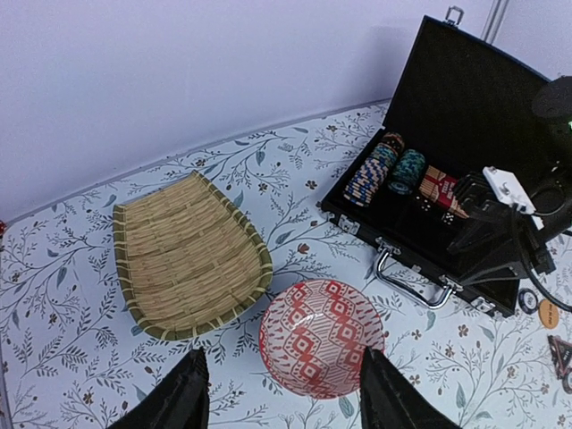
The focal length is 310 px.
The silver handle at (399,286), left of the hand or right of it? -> right
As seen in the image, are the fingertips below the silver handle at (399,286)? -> yes
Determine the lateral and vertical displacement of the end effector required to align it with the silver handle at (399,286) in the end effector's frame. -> 0.139 m right, then 0.142 m down
